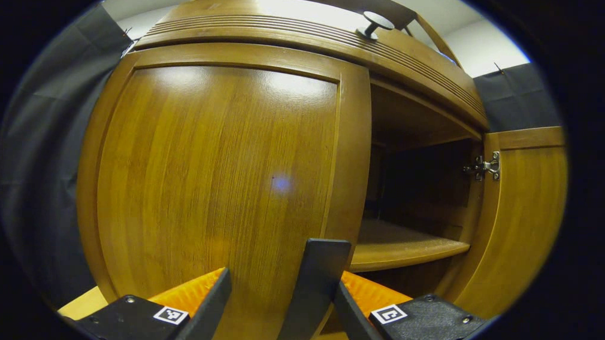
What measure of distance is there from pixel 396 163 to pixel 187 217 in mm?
500

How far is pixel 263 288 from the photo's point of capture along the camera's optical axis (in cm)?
13.0

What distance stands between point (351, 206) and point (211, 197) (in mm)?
111

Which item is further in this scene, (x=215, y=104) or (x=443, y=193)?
(x=443, y=193)

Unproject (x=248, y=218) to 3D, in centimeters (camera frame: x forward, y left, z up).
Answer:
(13.3, 3.9, -4.1)

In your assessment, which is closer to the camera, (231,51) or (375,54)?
(231,51)

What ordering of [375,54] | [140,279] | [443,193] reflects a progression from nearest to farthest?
1. [140,279]
2. [375,54]
3. [443,193]

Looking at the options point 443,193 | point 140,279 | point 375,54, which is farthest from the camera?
point 443,193

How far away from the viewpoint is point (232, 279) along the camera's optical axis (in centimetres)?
12.5

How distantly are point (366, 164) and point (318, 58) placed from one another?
0.388ft

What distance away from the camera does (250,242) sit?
0.132m

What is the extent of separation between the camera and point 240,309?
0.122 m

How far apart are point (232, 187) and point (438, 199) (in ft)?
1.253

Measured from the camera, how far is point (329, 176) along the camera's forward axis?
150mm

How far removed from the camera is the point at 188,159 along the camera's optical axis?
4.92 inches

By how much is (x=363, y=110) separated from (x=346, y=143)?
0.133 feet

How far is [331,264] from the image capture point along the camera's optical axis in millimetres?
124

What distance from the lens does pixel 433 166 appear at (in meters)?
0.345

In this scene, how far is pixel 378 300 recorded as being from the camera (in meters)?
0.083

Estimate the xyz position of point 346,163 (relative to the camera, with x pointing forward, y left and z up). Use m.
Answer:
(0.153, -0.036, 0.006)

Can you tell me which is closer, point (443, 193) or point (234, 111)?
point (234, 111)

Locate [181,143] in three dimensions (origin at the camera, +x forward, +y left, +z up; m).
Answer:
(0.124, 0.091, 0.024)

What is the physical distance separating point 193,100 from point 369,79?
170 mm
